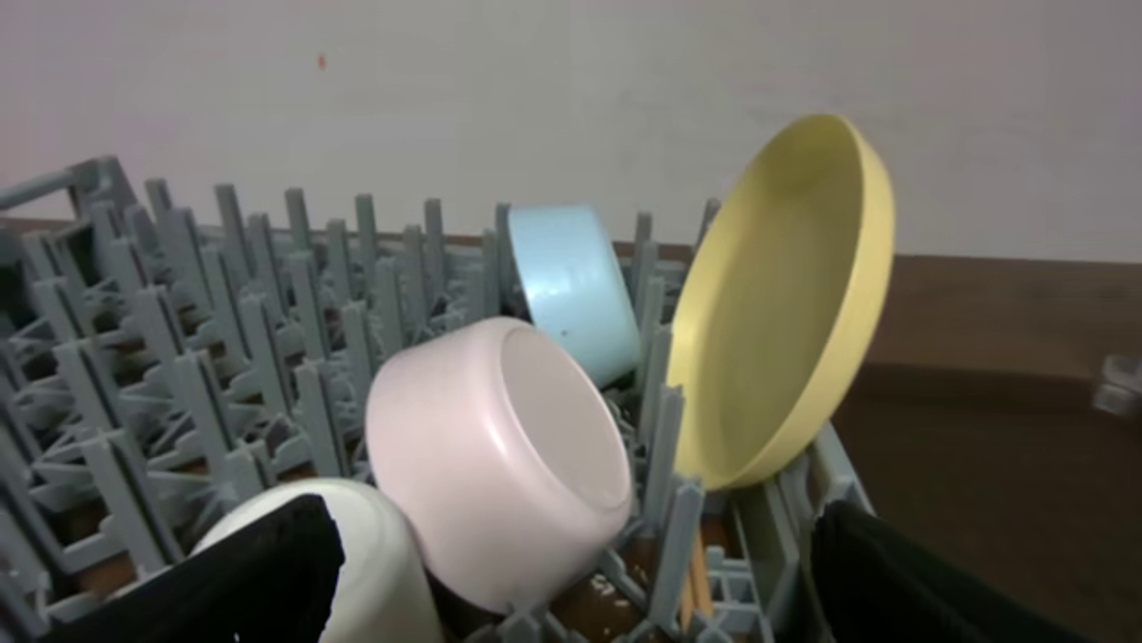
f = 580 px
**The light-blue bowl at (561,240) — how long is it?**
10.1 centimeters, roughly.

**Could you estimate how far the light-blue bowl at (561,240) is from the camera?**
Its depth is about 30.6 centimeters.

